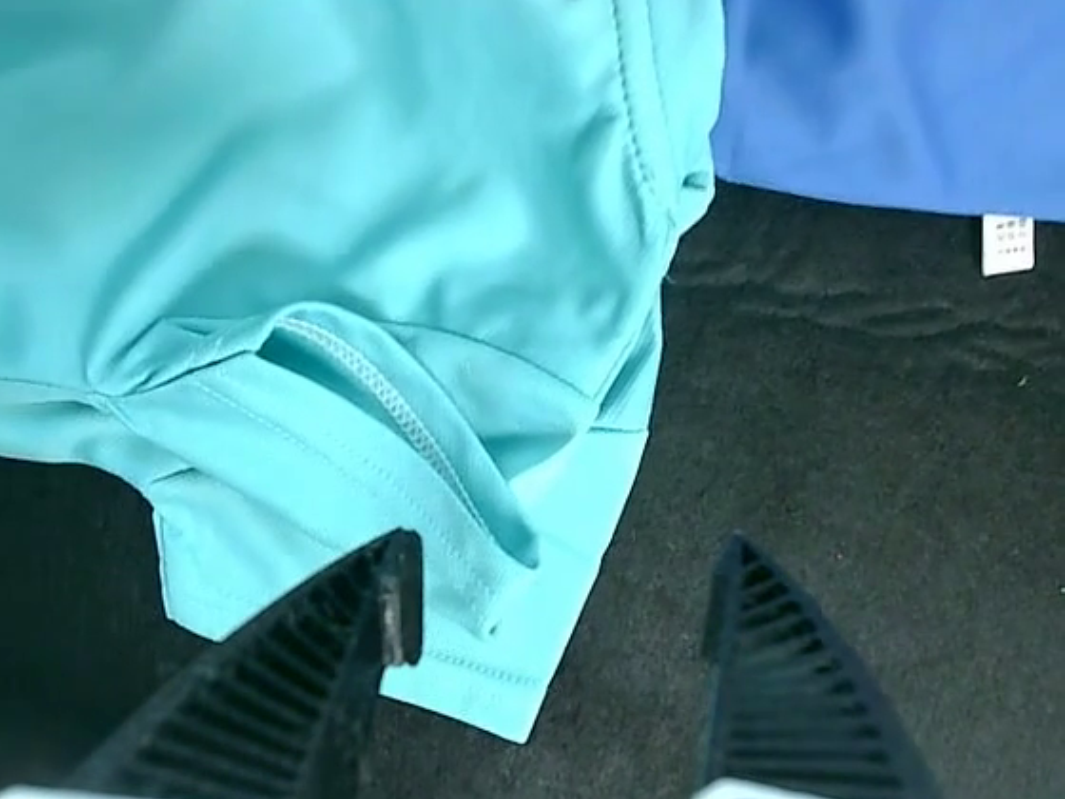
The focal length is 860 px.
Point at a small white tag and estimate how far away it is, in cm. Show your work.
Location: (1008, 234)
Endpoints: (1007, 215), (1007, 272)
Span in the image = 272 - 215 = 57 px
Real span ≈ 1.6 cm
Distance from the camera = focal length * real span / span in the image = 860 * 1.6 / 57 = 24.1 cm
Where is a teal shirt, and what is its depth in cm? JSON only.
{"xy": [301, 257], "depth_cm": 21.7}
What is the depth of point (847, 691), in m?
0.10
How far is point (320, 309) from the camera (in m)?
0.21
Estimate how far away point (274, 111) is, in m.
0.21
